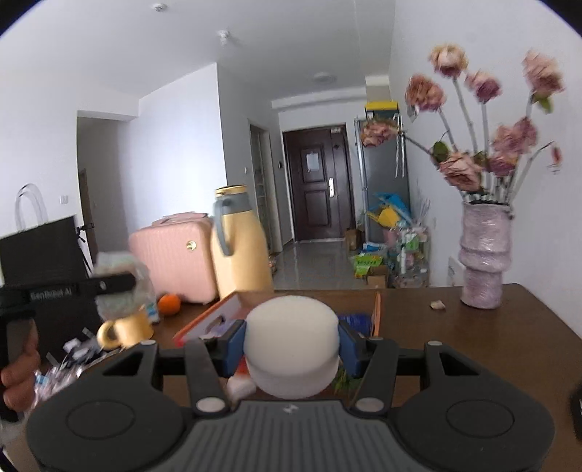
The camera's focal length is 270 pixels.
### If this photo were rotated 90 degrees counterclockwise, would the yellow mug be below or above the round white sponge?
below

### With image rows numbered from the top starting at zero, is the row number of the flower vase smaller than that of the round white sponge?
yes

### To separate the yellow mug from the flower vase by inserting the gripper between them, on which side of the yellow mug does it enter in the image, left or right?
right

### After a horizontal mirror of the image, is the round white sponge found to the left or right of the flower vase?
right

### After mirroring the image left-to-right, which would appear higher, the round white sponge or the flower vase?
the flower vase

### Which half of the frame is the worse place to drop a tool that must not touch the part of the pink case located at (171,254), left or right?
left

